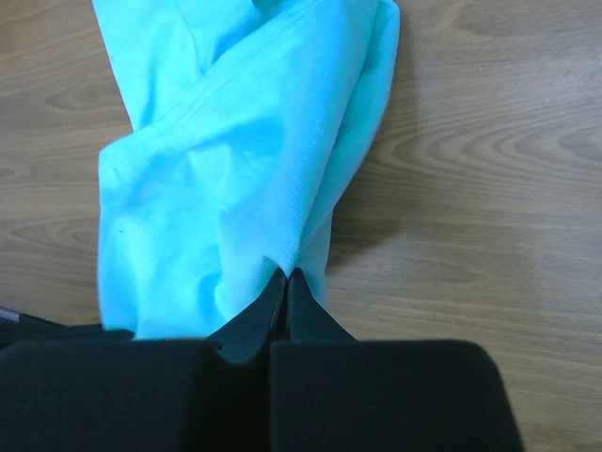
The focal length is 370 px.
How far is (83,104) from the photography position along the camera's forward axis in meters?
0.343

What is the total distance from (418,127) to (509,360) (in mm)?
150

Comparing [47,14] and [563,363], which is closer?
[563,363]

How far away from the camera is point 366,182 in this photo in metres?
0.239

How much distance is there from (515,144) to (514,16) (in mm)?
65

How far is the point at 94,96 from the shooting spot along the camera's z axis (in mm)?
334

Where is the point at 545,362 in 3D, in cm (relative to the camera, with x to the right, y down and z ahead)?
(14.1, 7.8, 21.3)

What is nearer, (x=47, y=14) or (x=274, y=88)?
(x=274, y=88)

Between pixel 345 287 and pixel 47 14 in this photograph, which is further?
pixel 47 14

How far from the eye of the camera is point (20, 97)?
38.3 cm

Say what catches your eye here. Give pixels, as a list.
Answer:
- shirt (235,169)

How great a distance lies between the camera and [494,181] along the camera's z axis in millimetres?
206

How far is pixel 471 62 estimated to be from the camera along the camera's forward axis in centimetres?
20.0

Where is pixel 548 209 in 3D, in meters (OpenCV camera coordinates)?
(0.133, -0.010, 0.197)

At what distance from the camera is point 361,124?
20.1cm

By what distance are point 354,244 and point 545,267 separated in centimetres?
11.1

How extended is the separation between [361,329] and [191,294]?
0.119 m

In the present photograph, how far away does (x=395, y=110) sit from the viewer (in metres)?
0.222
